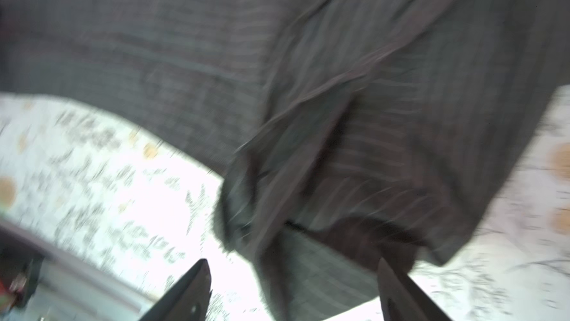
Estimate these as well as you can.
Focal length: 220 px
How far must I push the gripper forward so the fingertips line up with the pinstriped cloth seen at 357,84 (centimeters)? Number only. 11.8
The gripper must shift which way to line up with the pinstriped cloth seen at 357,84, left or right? right
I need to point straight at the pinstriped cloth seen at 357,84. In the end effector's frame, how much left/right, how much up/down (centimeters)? right by 5.3, then up by 5.0
